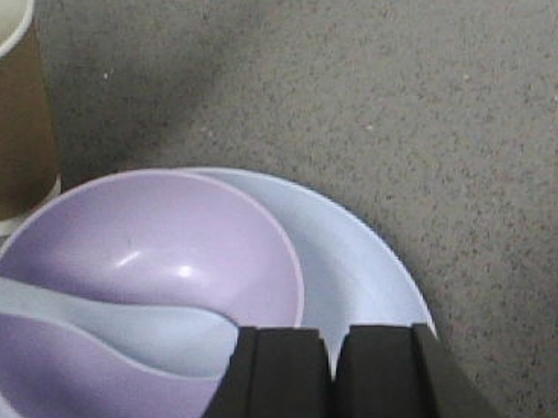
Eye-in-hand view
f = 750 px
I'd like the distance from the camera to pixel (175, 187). The depth is 0.362 m.
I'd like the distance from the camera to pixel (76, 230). The depth is 0.361 m.
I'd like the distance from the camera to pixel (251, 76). The depth is 0.484 m.
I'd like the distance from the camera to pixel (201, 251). The depth is 0.374 m.
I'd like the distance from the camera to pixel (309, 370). The depth is 0.102 m.
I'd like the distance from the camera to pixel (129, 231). The depth is 0.372 m.
